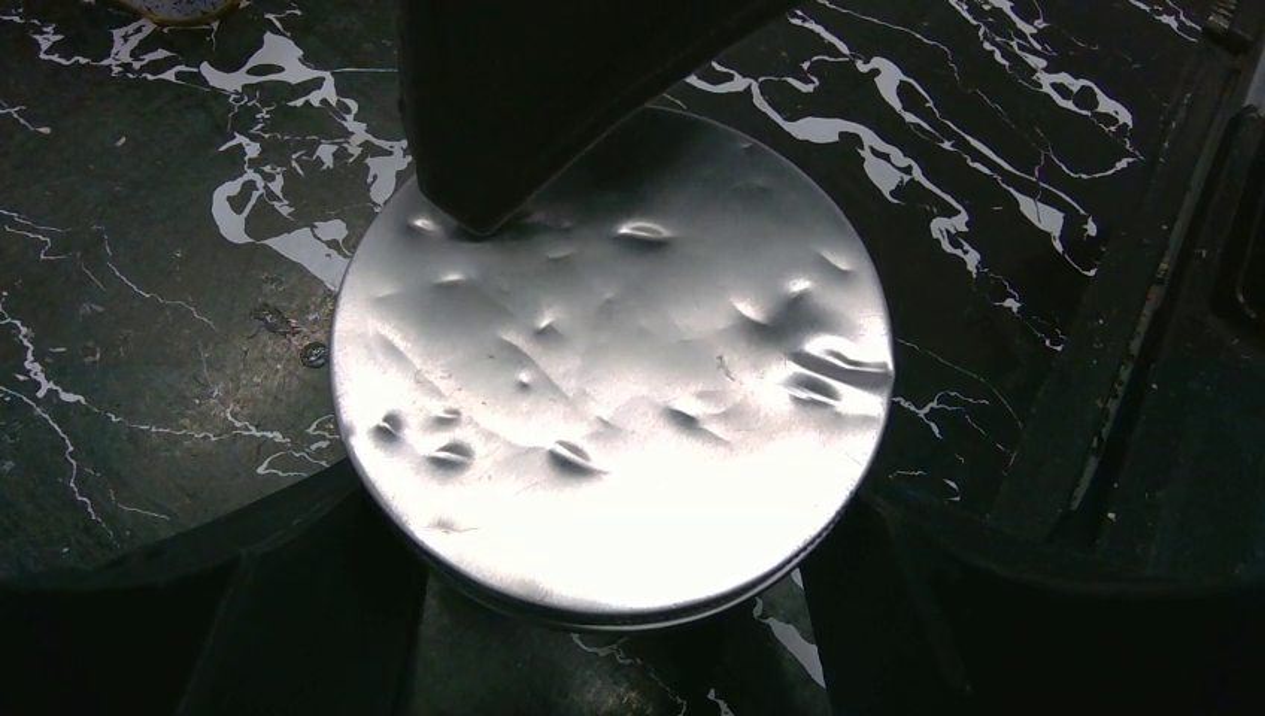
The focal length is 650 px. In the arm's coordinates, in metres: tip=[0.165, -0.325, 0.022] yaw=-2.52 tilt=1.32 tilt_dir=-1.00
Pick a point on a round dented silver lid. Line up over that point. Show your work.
Round dented silver lid: pixel (612, 369)
Where the gripper would land: (610, 440)
Gap right in the picture ~ -0.013 m
Gap up in the picture ~ -0.011 m (measured parallel to the ground, though from here the point appears above the landing spot)
Picture right, in the arm's axes = (cos(yaw), sin(yaw)) = (cos(-2.52), sin(-2.52)) = (-0.813, -0.582)
Picture up, in the arm's axes = (-sin(yaw), cos(yaw)) = (0.582, -0.813)
Move = gap right * picture right + gap up * picture up = -0.013 * (-0.813, -0.582) + (-0.011) * (0.582, -0.813) = (0.004, 0.017) m
Goal = tip + move = (0.165, -0.325) + (0.004, 0.017) = (0.169, -0.308) m
Length of the move = sqrt(0.004**2 + 0.017**2) = 0.017 m
Already lined up (within 0.02 m)? 0.017 < 0.02, so yes
